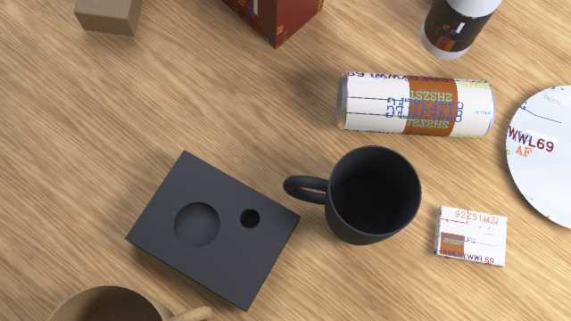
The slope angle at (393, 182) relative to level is 85 deg.
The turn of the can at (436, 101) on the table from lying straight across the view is 3 deg.
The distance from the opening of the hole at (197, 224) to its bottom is 8 millimetres.
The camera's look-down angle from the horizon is 73 deg.
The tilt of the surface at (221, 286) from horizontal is 0 deg.
